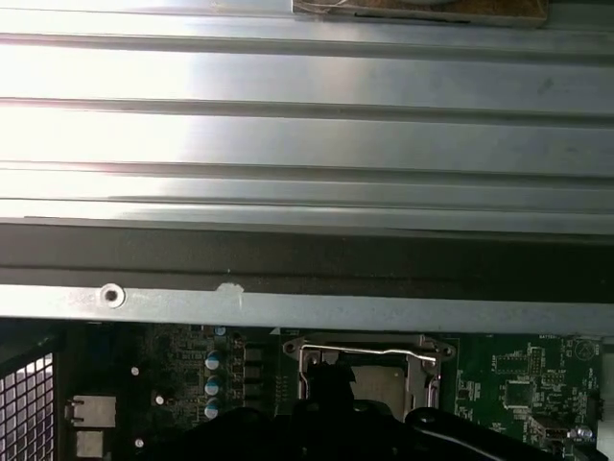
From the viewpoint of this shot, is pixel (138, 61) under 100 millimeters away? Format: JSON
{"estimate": false}
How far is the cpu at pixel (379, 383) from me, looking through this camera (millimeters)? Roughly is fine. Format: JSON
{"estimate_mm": 224}
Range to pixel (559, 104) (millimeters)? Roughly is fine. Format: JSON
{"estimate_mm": 248}
